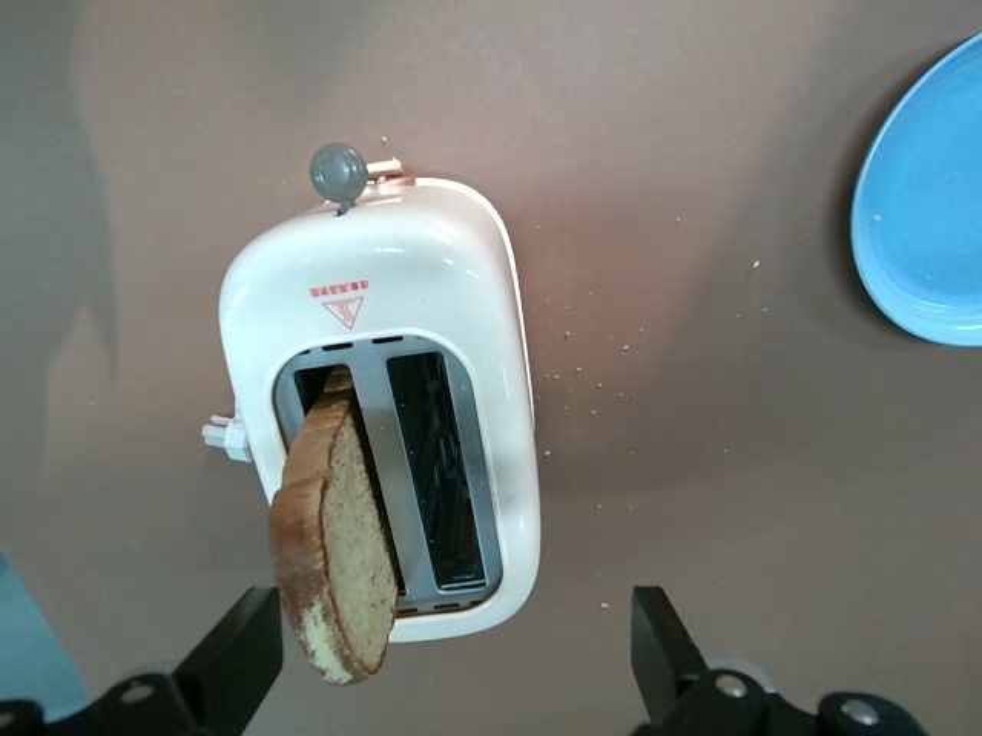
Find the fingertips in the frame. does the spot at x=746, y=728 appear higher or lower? lower
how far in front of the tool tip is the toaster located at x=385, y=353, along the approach 9.5 centimeters
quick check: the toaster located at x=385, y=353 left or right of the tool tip left
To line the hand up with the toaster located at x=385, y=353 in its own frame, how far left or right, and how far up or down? left: 3.7 centimeters, up: 6.3 centimeters
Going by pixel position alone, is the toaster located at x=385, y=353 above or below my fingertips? above
